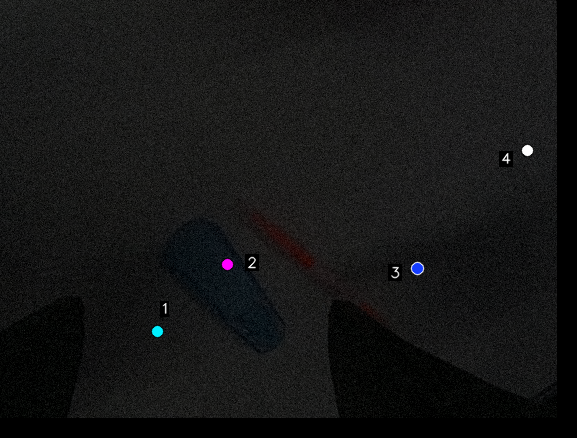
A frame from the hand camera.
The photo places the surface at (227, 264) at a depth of 234 millimetres.
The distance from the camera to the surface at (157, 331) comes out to 236 millimetres.
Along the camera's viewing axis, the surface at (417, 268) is 334 millimetres out.
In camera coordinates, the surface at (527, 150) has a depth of 361 millimetres.
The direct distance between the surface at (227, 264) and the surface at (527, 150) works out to 227 millimetres.
